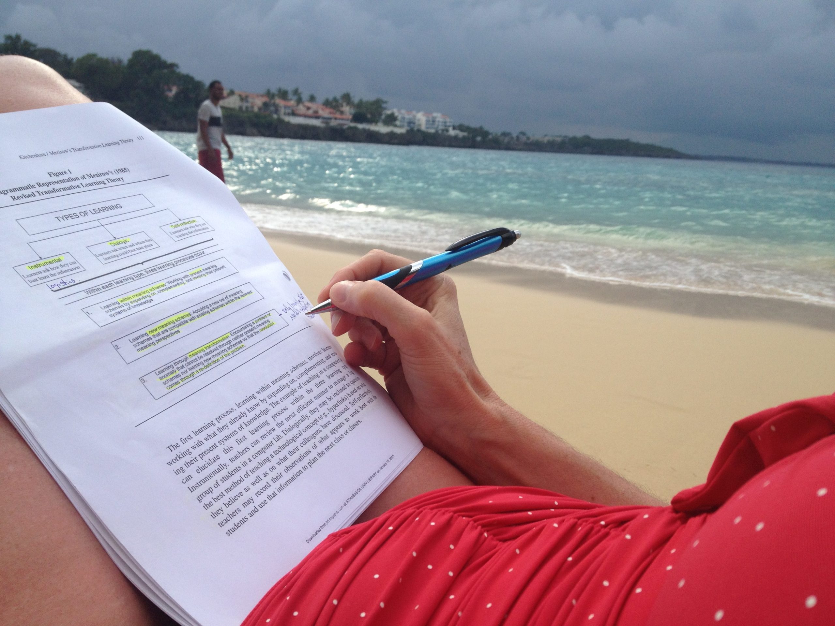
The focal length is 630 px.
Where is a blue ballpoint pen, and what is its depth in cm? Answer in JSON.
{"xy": [440, 261], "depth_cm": 35.1}
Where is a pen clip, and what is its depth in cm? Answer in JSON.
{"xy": [478, 238], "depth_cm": 37.4}
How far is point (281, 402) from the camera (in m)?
0.267
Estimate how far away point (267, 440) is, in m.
0.251
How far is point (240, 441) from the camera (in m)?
0.245
